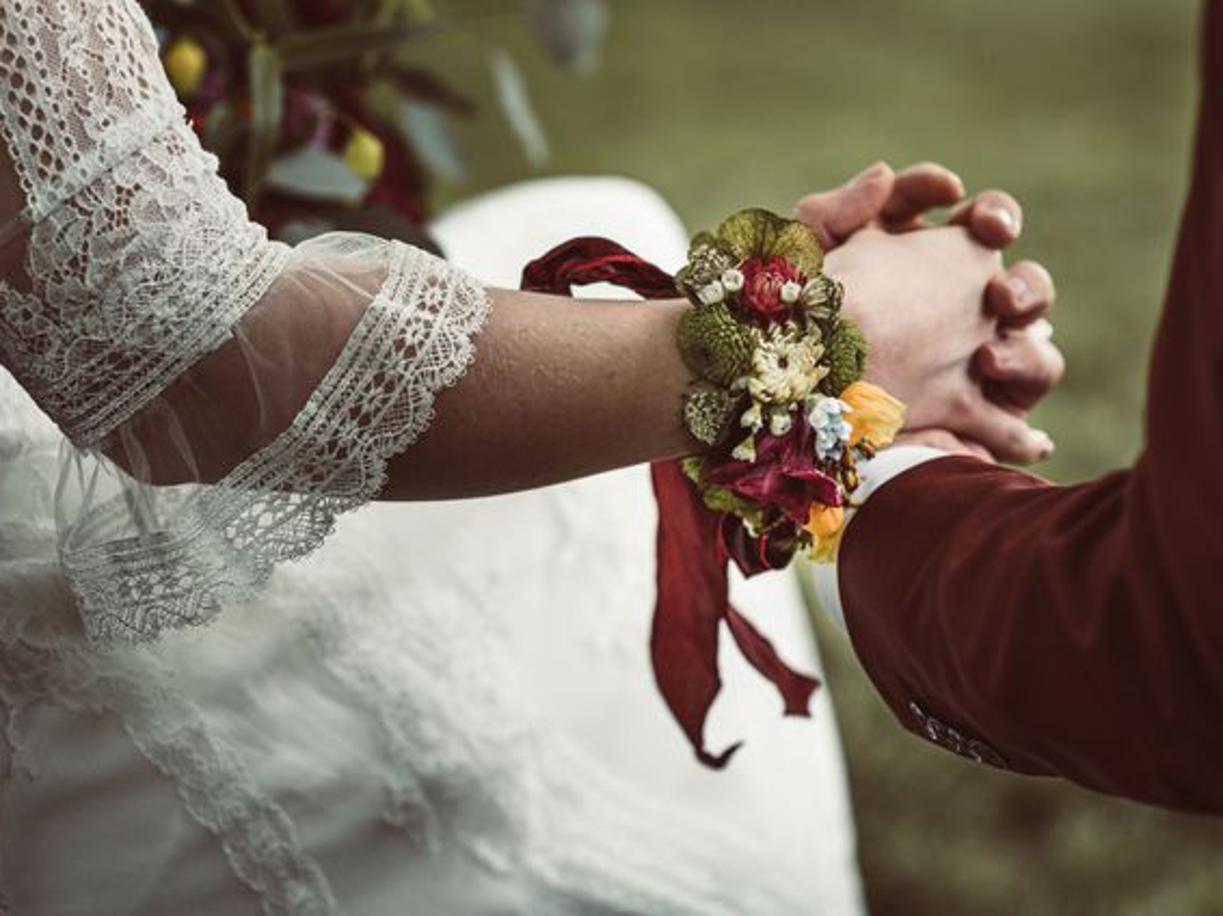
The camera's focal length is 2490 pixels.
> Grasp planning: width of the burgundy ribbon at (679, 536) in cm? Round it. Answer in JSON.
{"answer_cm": 3}
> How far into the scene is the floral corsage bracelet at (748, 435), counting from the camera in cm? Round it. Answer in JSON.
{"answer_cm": 85}
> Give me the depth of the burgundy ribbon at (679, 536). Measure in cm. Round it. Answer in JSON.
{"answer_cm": 92}
